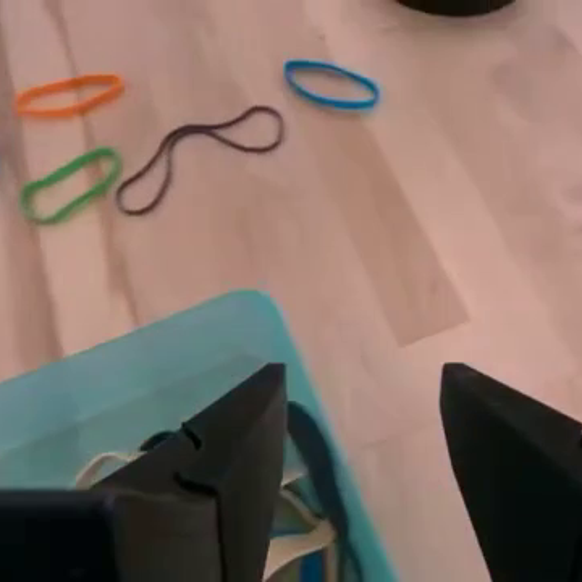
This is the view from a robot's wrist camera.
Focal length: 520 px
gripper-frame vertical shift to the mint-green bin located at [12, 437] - down by 12 cm
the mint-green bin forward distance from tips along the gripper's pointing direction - 14 cm
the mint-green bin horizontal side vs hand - left
